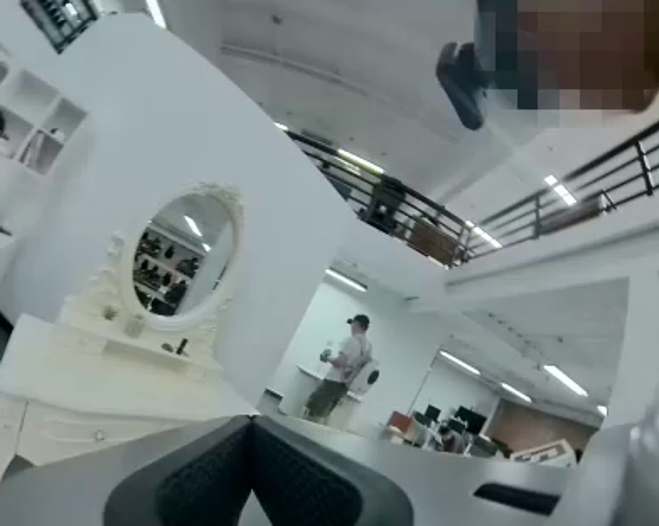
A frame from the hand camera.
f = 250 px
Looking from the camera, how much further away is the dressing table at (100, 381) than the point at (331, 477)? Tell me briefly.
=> 1.4ft farther.
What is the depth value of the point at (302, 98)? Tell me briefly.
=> 16.2ft or so.
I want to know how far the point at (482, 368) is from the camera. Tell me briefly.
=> 16.4ft.
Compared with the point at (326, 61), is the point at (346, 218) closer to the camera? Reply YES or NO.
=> YES
